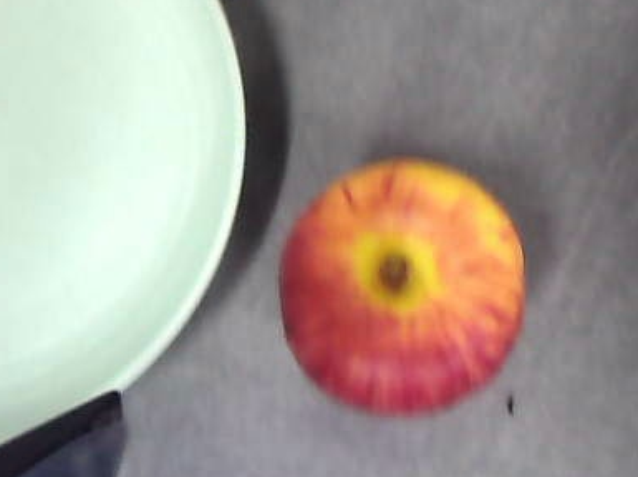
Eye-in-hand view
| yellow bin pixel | Not found. |
